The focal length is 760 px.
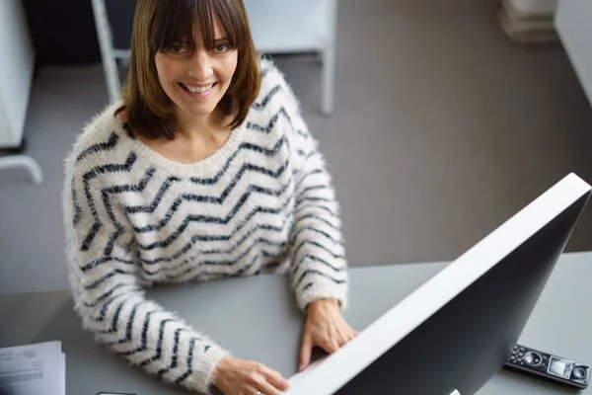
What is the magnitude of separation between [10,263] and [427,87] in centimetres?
146

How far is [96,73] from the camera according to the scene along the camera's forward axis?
2621 mm

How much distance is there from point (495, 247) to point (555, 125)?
192 cm

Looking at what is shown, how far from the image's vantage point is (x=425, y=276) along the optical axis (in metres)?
1.22

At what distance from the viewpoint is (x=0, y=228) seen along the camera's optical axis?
2176 millimetres

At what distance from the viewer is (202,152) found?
113 centimetres

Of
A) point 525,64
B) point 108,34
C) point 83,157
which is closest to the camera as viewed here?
point 83,157

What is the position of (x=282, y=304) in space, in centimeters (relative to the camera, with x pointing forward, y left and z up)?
(120, 2, -17)

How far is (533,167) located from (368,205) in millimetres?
538

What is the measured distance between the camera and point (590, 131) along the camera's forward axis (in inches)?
96.9

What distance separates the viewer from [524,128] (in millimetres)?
2480

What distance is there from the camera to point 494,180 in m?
2.33

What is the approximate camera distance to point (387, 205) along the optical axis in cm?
227

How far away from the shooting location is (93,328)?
1.14m

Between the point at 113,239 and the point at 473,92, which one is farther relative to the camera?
the point at 473,92

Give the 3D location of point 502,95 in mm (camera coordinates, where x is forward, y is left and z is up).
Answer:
(2594, -702, 347)

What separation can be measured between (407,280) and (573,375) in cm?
28

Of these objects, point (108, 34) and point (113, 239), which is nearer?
point (113, 239)

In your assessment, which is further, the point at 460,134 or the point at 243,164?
the point at 460,134

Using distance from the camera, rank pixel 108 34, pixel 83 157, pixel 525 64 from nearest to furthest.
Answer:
pixel 83 157, pixel 108 34, pixel 525 64

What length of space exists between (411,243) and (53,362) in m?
1.28

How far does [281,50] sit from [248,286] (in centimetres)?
120

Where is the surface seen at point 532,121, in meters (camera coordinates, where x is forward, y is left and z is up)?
(2.50, -0.77, 0.25)
